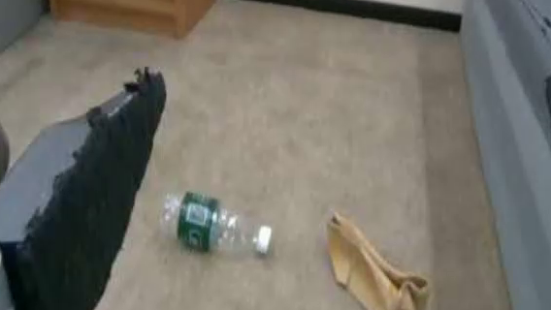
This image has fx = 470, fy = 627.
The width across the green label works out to 0.055m.
